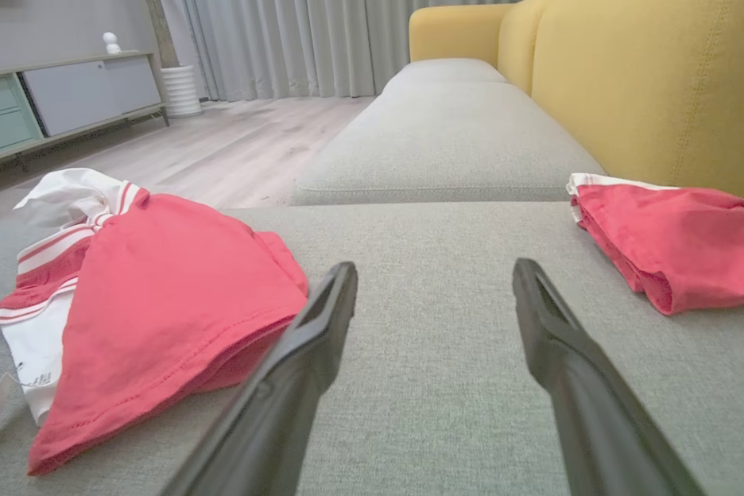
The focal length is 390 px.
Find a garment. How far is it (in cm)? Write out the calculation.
Location: (155, 300)
Opposite edges: (8, 342), (249, 229)
Size in pixels = √((249 − 8)² + (342 − 229)²) = 266 px
Real size ≈ 17.7 cm
Distance from the camera = focal length × real size ÷ size in pixels = 390 × 17.7 ÷ 266 = 26.0 cm
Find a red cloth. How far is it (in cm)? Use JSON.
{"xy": [695, 252], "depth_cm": 28.3}
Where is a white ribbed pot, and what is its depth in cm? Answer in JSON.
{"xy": [180, 83], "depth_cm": 283.6}
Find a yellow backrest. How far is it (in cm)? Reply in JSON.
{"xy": [727, 56], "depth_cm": 46.6}
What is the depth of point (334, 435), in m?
0.193
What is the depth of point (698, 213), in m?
0.299
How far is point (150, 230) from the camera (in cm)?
32.7
